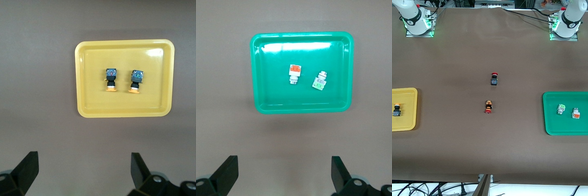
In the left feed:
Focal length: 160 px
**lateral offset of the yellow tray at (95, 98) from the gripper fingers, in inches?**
right 0.5in

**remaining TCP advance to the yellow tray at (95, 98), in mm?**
about 425mm

